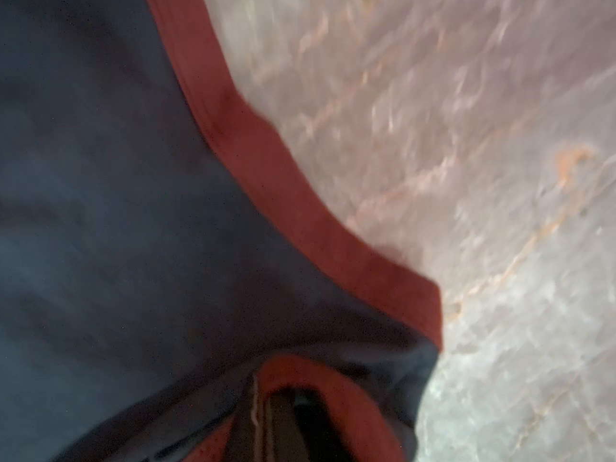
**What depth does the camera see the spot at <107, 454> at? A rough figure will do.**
0.10m

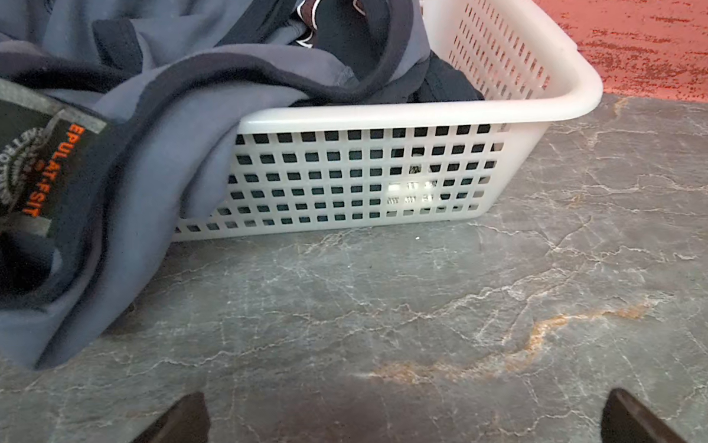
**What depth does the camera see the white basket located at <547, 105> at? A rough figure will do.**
0.17m

